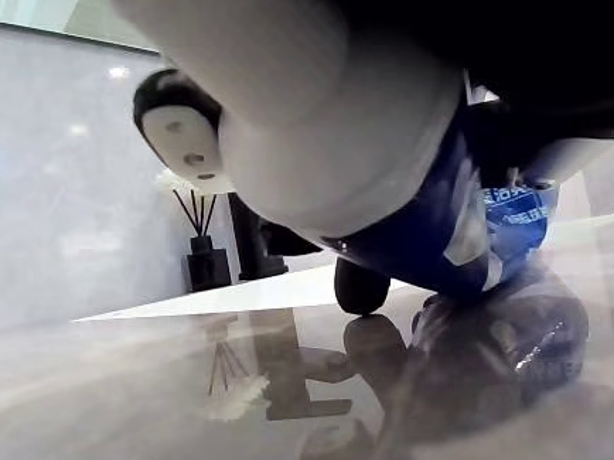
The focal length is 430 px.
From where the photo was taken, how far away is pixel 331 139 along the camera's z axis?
2.51 inches

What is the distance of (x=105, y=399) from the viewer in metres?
0.123

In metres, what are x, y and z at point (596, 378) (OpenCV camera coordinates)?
(0.058, 0.030, 0.080)

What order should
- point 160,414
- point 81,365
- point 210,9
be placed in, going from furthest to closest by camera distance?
1. point 81,365
2. point 160,414
3. point 210,9

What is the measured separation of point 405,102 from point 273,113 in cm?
1.9

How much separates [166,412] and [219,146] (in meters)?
0.065

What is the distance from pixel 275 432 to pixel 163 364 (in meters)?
0.078

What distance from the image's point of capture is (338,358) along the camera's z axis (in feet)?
0.381

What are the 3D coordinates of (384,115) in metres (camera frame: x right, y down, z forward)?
(0.011, -0.017, 0.061)

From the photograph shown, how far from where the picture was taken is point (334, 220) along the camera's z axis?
76 millimetres

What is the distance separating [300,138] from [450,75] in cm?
2.4

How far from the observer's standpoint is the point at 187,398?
111 millimetres

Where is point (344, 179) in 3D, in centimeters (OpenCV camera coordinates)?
(0.6, -0.8, 6.8)

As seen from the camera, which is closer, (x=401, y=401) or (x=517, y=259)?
(x=401, y=401)

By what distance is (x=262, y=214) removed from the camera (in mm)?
81

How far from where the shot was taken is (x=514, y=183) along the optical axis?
0.358 ft

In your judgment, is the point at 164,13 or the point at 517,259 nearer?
the point at 164,13

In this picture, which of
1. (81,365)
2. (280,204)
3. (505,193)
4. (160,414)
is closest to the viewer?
(280,204)

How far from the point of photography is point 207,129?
0.264 feet

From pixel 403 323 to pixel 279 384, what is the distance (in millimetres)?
50

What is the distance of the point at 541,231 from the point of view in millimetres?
154

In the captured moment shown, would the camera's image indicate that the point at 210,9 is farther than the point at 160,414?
No
